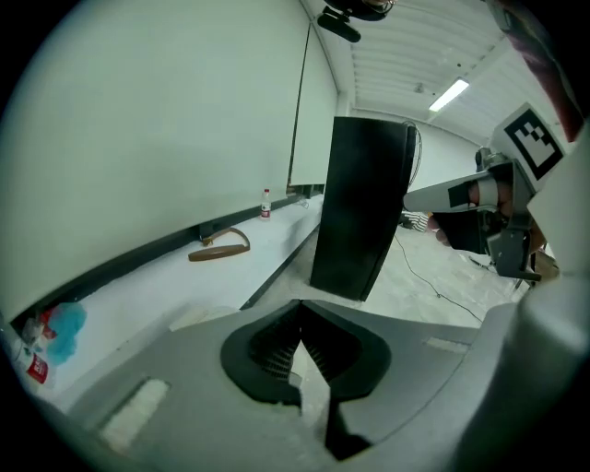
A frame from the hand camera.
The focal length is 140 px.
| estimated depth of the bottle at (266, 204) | 91.5 centimetres |
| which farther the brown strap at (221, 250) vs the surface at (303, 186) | The surface at (303, 186) |
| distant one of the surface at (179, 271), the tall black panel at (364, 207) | The tall black panel at (364, 207) |
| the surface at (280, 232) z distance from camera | 83.4 centimetres |
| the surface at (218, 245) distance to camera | 59.3 centimetres |
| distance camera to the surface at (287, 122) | 90.4 centimetres |
